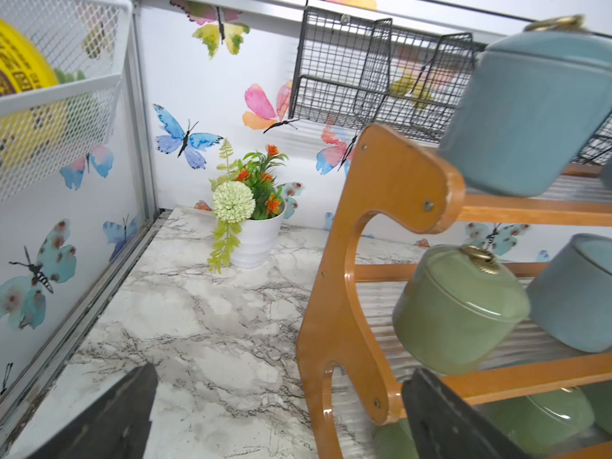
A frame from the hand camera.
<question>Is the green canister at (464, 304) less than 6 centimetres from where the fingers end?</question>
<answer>No</answer>
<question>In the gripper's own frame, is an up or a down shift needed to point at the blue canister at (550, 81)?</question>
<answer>Up</answer>
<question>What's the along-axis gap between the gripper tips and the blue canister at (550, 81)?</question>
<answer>3.9 inches</answer>
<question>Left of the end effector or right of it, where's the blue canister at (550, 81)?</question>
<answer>Right</answer>
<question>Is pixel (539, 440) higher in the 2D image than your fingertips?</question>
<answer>No</answer>
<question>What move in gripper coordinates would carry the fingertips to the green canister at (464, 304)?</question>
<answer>Right 5.1 inches, down 1.5 inches, forward 3.1 inches</answer>
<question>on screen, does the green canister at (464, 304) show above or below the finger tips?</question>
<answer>Above</answer>
